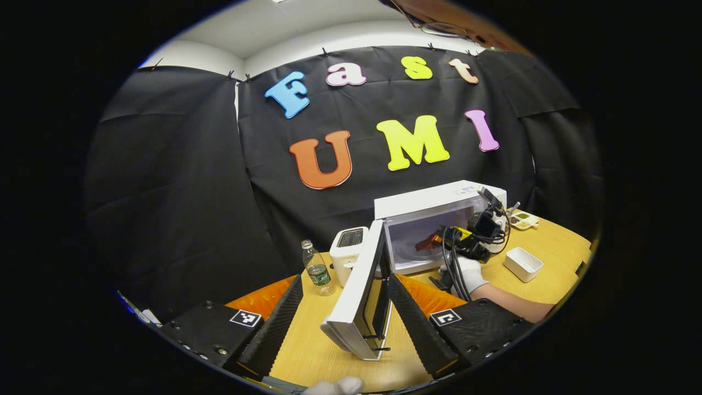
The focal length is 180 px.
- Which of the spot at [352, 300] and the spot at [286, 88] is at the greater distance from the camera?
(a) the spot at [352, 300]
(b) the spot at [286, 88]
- (b)
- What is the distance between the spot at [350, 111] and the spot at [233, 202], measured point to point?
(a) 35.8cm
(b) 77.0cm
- (b)
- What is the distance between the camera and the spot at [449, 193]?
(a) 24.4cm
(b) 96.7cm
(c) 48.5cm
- (c)
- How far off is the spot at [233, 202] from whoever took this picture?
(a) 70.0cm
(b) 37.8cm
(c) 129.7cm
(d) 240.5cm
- (a)
